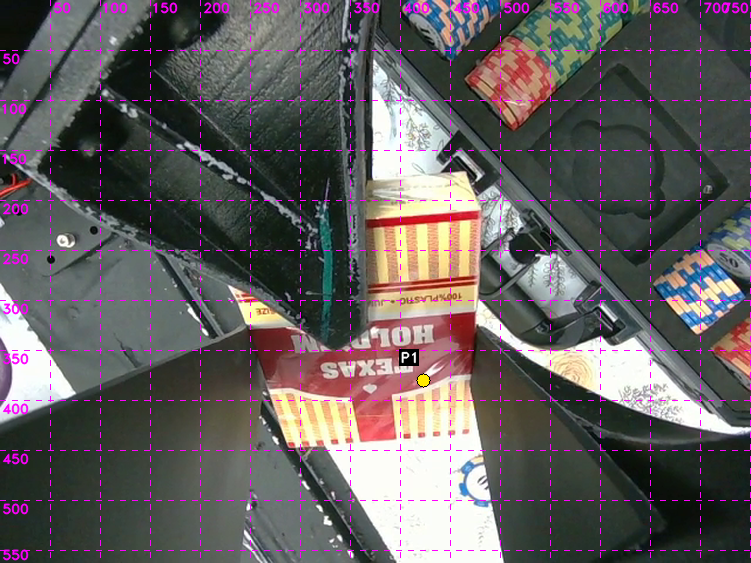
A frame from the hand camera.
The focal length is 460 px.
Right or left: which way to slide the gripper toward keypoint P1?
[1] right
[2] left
[1] right
